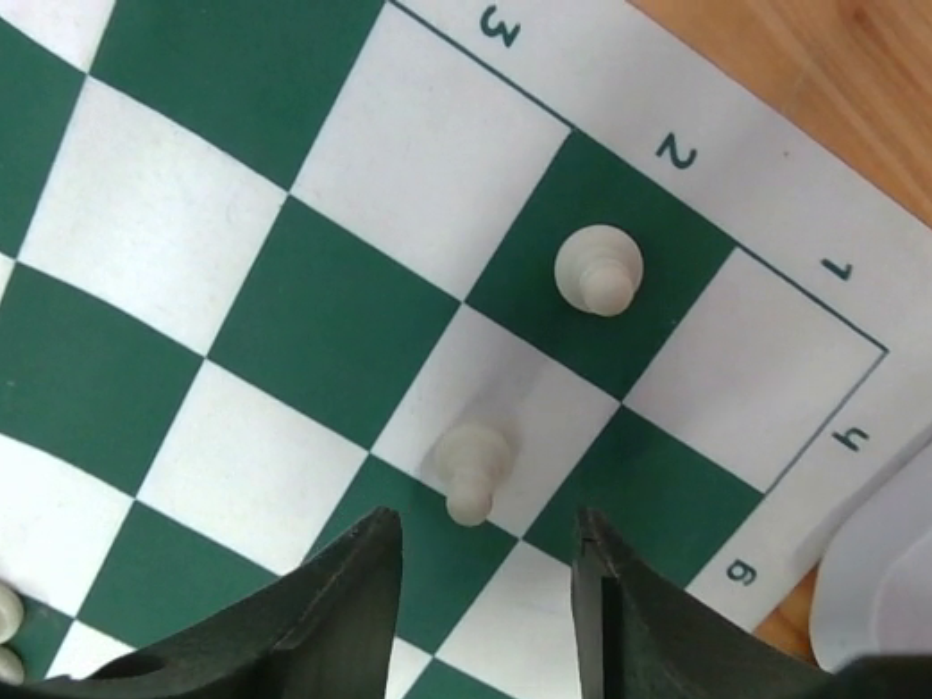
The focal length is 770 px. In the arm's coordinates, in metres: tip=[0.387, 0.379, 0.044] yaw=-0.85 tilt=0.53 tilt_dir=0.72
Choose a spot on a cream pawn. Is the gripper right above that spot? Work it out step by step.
Cream pawn: at (474, 469)
Spot straight below the gripper: (486, 508)
Gap right in the image ≈ -0.002 m
Gap up in the image ≈ 0.007 m
Image right, in the arm's axes = (cos(yaw), sin(yaw)) = (cos(-0.85), sin(-0.85)) = (0.660, -0.751)
Image up, in the arm's axes = (-sin(yaw), cos(yaw)) = (0.751, 0.660)
Move = gap right × image right + gap up × image up = -0.002 × (0.660, -0.751) + 0.007 × (0.751, 0.660) = (0.004, 0.006) m
New position = tip + move = (0.387, 0.379) + (0.004, 0.006) = (0.391, 0.385) m
Length of the move = √(0.004² + 0.006²) = 0.007 m
Lined up (within 0.02 m)? 0.007 < 0.02, so yes
